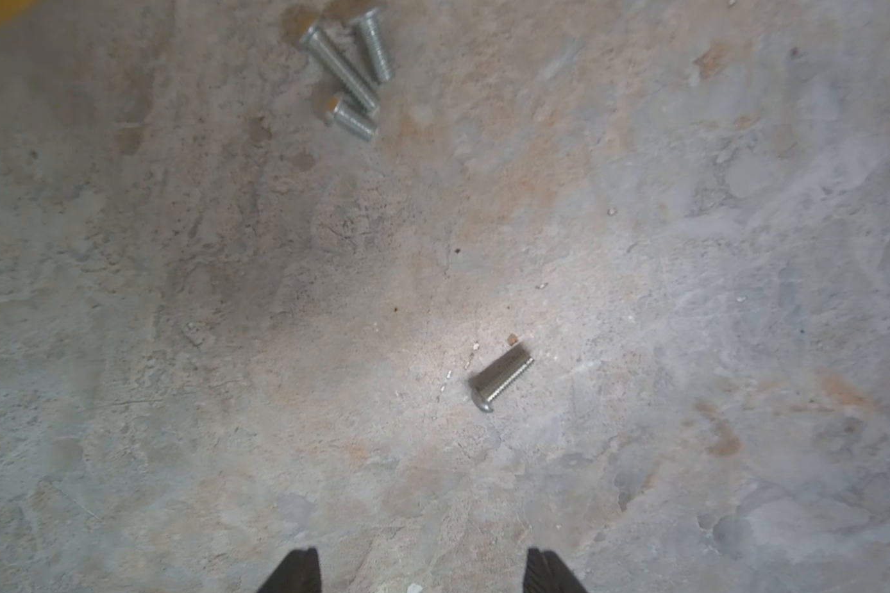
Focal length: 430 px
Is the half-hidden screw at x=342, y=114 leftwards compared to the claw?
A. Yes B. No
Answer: A. Yes
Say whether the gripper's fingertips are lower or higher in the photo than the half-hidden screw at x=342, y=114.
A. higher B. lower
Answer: B. lower
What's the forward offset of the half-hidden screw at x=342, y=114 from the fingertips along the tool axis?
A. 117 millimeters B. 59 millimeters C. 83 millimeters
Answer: B. 59 millimeters
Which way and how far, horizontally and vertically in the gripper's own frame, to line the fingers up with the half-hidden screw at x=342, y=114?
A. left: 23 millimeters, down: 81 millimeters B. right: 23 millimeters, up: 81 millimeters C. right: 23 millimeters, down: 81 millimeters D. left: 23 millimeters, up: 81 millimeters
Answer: D. left: 23 millimeters, up: 81 millimeters
